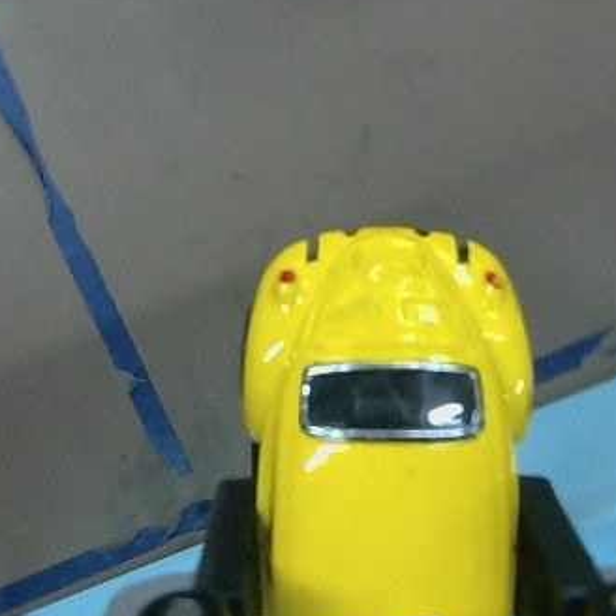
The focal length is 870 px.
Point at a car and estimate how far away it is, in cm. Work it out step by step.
Location: (391, 372)
Opposite edges: (258, 446), (513, 446)
Size in pixels = 513 - 258 = 255 px
Physical size ~ 3.8 cm
Depth = focal length * physical size / size in pixels = 870 * 3.8 / 255 = 13.0 cm
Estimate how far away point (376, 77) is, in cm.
31.5
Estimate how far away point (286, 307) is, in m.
0.140
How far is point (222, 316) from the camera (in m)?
0.324
